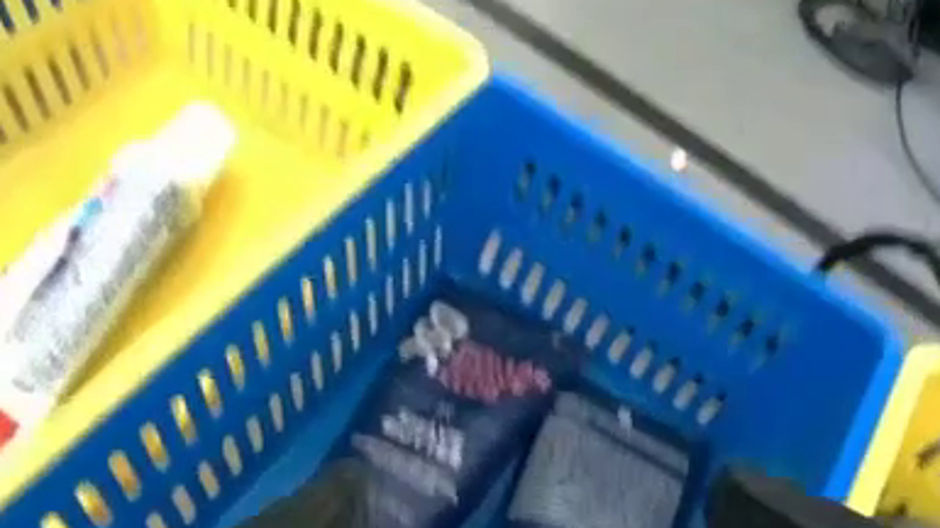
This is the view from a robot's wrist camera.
lateral delta fingertips to the white tube
Answer: Left 0.099 m
side-to-side offset of the blue bin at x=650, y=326 from fingertips
Answer: Right 0.036 m
How far must you still advance to be level with the white tube?
Answer: 0.078 m
In gripper-forward terms, how far away is the blue bin from the tips?
Answer: 0.091 m
